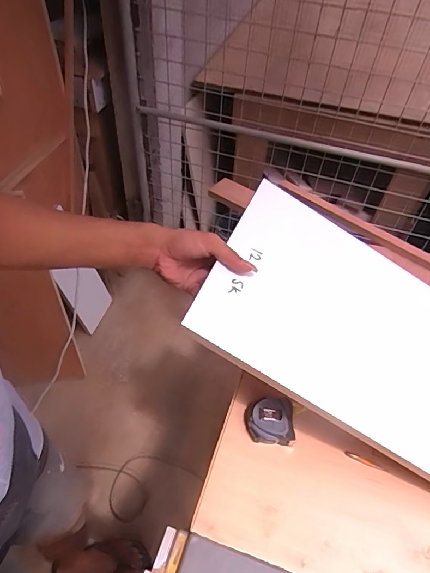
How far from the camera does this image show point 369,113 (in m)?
1.376

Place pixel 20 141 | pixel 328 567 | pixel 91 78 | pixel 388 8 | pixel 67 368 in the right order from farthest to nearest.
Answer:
pixel 67 368 > pixel 91 78 > pixel 20 141 > pixel 388 8 > pixel 328 567

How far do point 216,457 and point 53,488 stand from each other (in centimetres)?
29.8

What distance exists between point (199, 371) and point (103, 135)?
907 mm

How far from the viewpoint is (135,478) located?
1258 mm

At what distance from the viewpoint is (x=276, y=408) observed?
57.5 centimetres

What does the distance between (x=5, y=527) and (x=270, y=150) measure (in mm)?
1079

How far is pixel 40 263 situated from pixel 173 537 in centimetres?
39.2

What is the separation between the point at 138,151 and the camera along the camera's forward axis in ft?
4.284

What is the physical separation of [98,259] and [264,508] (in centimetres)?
39.8

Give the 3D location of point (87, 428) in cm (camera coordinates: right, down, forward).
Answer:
(-43.2, 48.0, 131.2)

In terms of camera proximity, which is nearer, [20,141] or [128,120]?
[20,141]

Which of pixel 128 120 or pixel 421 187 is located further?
pixel 128 120

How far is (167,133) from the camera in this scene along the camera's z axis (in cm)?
123.5

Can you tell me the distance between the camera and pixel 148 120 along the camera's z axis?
1.208 m

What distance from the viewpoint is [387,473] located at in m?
0.551

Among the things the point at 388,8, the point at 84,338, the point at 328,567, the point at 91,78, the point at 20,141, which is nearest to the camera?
the point at 328,567

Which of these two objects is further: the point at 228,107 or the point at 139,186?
the point at 139,186

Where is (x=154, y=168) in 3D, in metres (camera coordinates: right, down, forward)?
(-0.208, -0.407, 1.343)

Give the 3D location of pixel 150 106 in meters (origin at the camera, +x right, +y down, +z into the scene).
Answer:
(-0.192, -0.538, 1.171)

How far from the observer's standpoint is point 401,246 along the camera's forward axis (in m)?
0.796

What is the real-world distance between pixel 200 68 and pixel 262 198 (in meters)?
0.624

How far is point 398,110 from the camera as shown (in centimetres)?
131.7
